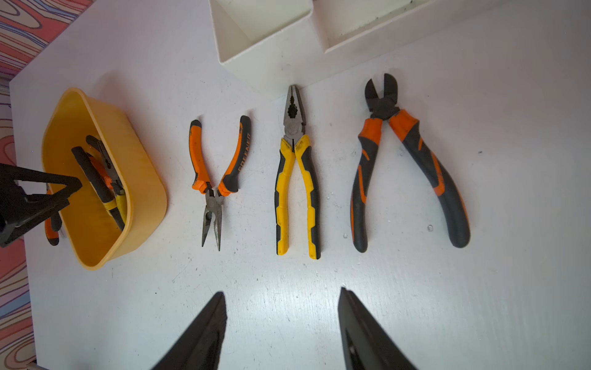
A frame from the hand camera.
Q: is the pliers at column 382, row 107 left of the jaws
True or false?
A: False
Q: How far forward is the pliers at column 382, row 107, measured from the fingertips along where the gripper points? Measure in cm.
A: 14.8
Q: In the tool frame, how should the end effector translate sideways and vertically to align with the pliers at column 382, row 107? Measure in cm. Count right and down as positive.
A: [8.9, -6.1]
